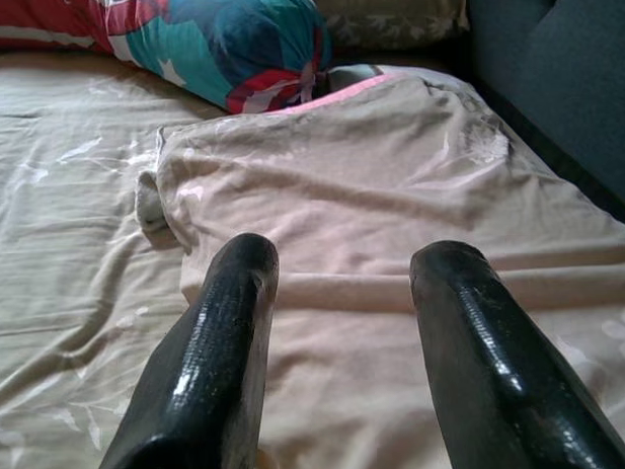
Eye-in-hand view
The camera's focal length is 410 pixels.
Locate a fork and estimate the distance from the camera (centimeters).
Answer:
There isn't a fork in this view.
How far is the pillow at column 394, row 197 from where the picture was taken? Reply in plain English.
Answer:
Somewhere near 38.5cm.
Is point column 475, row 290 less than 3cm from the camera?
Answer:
nope
